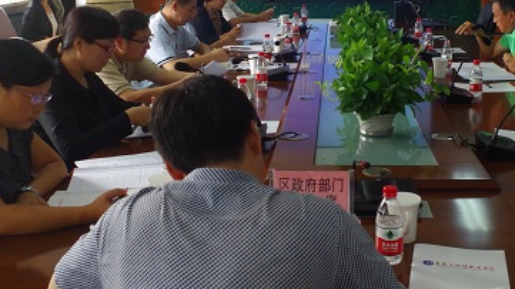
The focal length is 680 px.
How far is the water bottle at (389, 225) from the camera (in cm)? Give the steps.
Opposite edges: (390, 184), (390, 265)
Physical size across the view ≈ 18.3 cm
Apparent size = 265 - 184 = 81 px
Depth = focal length · physical size / apparent size = 680 · 18.3 / 81 = 153.6 cm
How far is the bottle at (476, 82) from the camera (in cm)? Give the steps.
Opposite edges: (476, 59), (476, 101)
Physical size across the view ≈ 20.3 cm
Apparent size = 101 - 59 = 42 px
Depth = focal length · physical size / apparent size = 680 · 20.3 / 42 = 328.7 cm
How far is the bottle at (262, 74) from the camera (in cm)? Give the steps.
Opposite edges: (262, 52), (261, 92)
Physical size across the view ≈ 20.2 cm
Apparent size = √((262 - 261)² + (92 - 52)²) = 40 px
Depth = focal length · physical size / apparent size = 680 · 20.2 / 40 = 343.4 cm
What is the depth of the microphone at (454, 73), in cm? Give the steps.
Opposite edges: (445, 36), (450, 102)
Physical size across the view ≈ 30.8 cm
Apparent size = √((450 - 445)² + (102 - 36)²) = 66 px
Depth = focal length · physical size / apparent size = 680 · 30.8 / 66 = 317.3 cm
